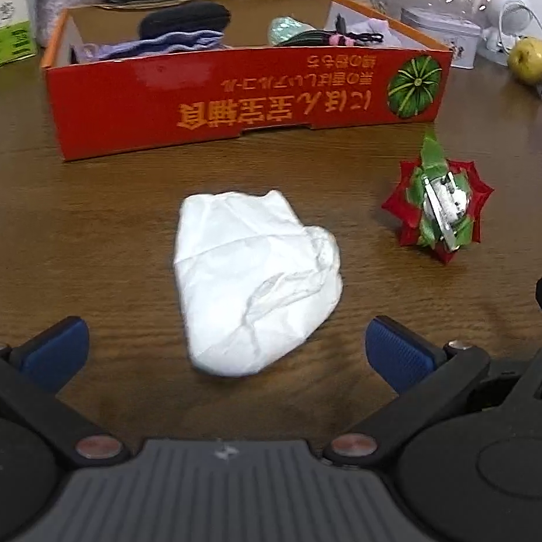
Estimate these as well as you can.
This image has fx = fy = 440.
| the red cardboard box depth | 28.4 cm |
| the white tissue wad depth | 19.4 cm |
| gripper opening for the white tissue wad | 7.4 cm |
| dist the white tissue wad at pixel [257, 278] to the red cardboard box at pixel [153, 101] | 15.1 cm |
